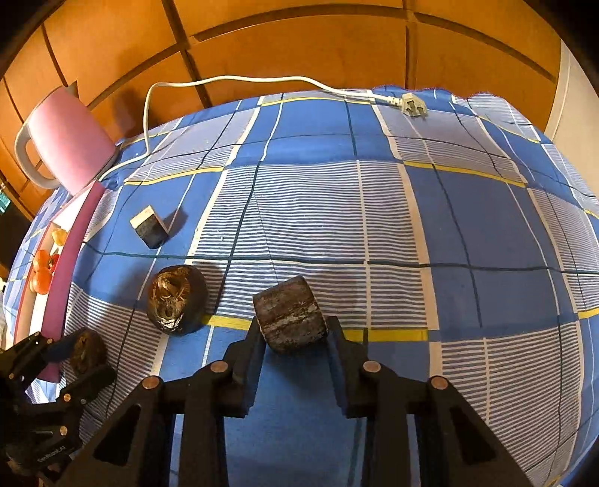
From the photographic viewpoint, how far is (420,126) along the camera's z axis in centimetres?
21.6

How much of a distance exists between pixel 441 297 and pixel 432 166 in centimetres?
13.3

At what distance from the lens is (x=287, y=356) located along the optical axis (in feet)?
0.393

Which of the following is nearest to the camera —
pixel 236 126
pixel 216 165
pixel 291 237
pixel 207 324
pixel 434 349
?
pixel 434 349

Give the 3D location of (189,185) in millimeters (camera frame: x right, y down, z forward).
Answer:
(-113, -82, 219)

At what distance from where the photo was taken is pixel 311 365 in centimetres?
11.5

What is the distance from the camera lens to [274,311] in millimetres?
103

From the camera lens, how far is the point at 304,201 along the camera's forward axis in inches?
7.02

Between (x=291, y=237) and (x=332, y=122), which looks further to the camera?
(x=332, y=122)

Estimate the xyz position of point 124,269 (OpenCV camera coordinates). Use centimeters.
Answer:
(-16.1, 0.7, 17.4)

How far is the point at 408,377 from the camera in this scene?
0.101m

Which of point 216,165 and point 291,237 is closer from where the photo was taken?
point 291,237

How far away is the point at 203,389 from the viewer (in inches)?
2.49

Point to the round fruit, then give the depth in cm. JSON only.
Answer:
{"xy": [176, 300], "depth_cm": 12.4}

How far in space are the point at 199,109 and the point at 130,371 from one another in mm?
465

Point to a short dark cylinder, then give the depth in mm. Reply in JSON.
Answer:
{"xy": [290, 318], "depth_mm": 100}

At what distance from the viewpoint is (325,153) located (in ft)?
0.678

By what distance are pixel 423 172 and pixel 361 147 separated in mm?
68

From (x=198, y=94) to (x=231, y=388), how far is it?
487 mm
